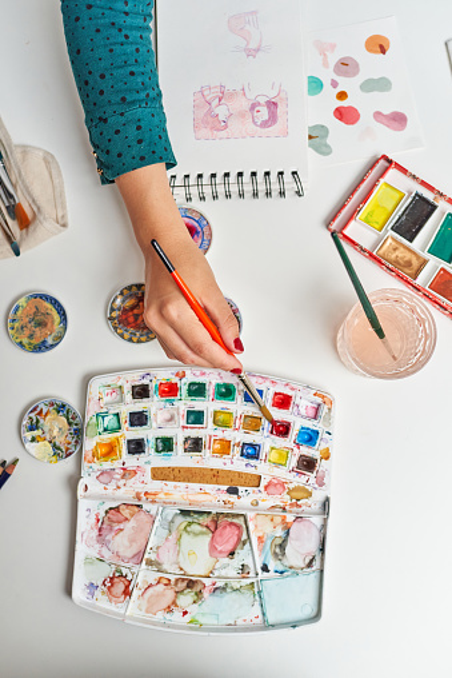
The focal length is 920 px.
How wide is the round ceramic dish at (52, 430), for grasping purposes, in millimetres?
about 56 mm
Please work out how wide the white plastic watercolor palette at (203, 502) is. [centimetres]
about 21.6 cm
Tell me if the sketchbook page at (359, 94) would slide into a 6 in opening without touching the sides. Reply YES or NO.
YES
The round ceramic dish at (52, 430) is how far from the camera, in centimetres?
about 79.5 cm
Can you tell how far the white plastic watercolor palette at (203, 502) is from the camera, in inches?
about 30.8 in
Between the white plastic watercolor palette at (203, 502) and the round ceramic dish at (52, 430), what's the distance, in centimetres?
about 14.5 cm
